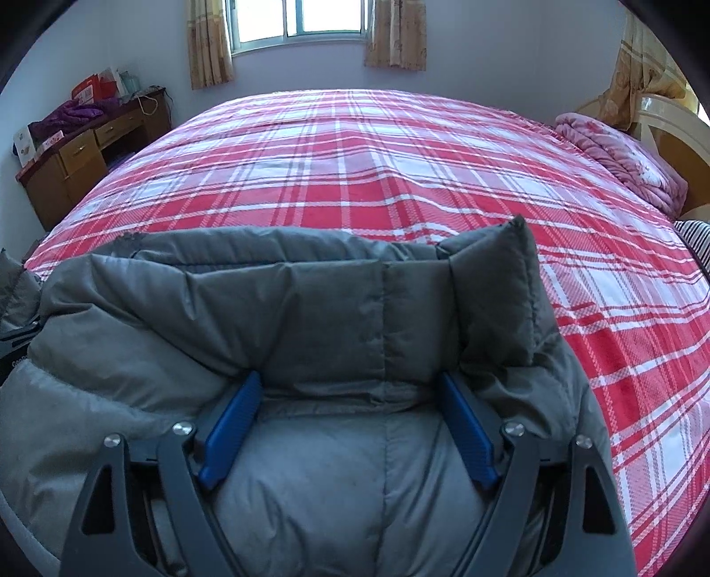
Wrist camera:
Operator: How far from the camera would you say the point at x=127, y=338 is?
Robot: 3.9 in
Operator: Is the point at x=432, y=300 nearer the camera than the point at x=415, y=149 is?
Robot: Yes
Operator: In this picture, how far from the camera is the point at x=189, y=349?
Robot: 4.2 in
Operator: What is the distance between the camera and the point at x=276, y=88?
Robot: 54.5 in
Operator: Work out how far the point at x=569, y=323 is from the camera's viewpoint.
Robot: 5.3 in
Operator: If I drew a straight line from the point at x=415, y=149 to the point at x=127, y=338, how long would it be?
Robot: 14.2 in
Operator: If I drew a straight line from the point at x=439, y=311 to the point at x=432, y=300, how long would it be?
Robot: 0.2 in
